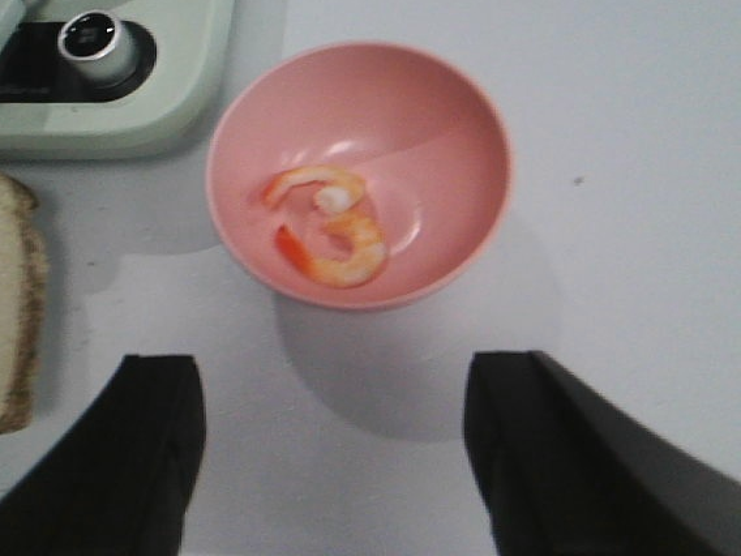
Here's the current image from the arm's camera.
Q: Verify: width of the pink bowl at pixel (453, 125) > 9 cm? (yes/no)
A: yes
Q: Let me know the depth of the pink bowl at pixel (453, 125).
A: Roughly 31.0 cm.
